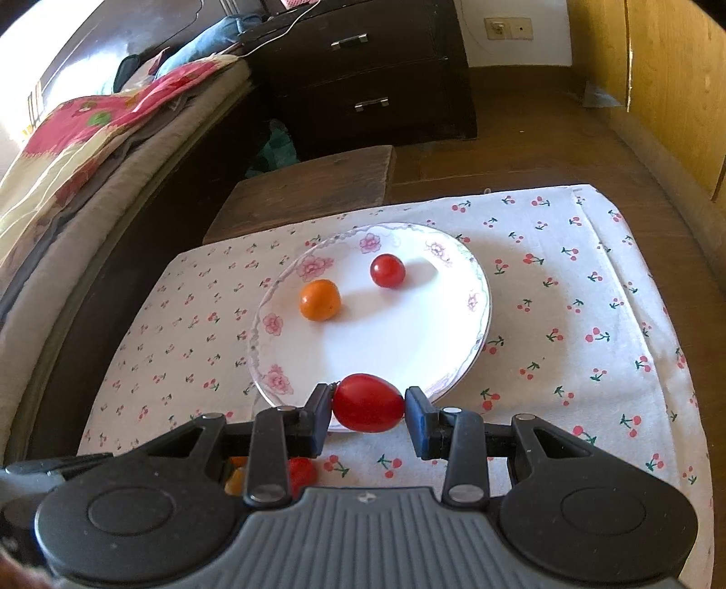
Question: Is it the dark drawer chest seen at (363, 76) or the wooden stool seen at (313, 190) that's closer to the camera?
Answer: the wooden stool

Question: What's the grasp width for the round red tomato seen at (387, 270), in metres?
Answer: 0.03 metres

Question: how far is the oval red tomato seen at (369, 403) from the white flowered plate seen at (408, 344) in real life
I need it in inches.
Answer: 5 inches

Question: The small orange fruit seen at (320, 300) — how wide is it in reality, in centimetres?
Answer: 4 centimetres

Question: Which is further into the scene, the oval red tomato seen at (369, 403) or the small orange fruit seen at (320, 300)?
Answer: the small orange fruit

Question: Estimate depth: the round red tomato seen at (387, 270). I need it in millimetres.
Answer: 270 millimetres

